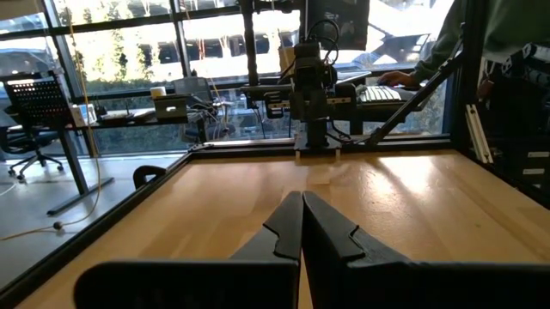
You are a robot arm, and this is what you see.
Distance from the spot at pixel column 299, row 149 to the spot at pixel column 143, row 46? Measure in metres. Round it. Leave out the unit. 3.1
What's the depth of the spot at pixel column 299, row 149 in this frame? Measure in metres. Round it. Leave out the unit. 0.8
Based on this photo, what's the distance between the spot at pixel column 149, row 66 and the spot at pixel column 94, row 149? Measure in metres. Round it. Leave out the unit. 1.3
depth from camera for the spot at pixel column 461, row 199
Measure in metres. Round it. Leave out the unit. 0.5
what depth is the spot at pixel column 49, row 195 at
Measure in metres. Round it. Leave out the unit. 2.9
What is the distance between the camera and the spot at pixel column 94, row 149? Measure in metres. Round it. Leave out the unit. 3.5
